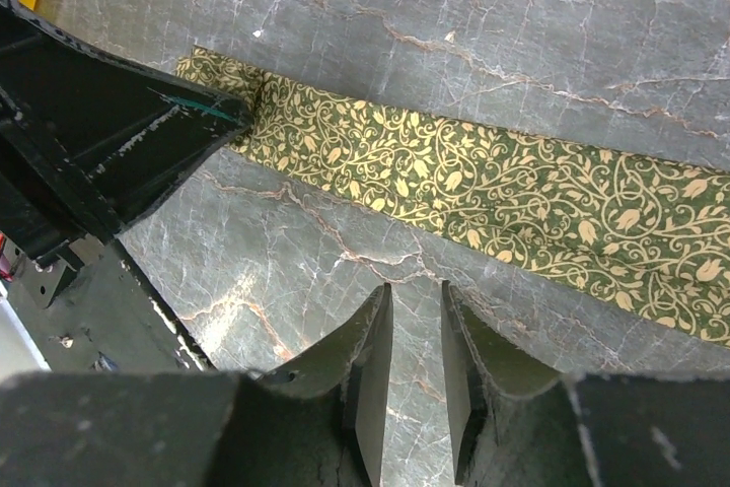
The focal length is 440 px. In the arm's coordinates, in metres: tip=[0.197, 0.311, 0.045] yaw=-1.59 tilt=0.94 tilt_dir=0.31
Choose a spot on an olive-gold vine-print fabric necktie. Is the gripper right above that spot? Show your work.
Olive-gold vine-print fabric necktie: pixel (714, 249)
Spot straight below the gripper: (453, 283)
Offset right in the image ~ 0.091 m
Offset up in the image ~ 0.015 m
Image right, in the arm's axes = (cos(yaw), sin(yaw)) = (cos(-1.59), sin(-1.59)) = (-0.019, -1.000)
Image up, in the arm's axes = (-sin(yaw), cos(yaw)) = (1.000, -0.019)
Move = offset right * image right + offset up * image up = 0.091 * (-0.019, -1.000) + 0.015 * (1.000, -0.019) = (0.013, -0.091) m
Target = tip + move = (0.197, 0.311) + (0.013, -0.091) = (0.210, 0.220) m
Length of the move = sqrt(0.013**2 + (-0.091)**2) = 0.092 m
Lined up (within 0.02 m)? 0.092 >= 0.02, so no
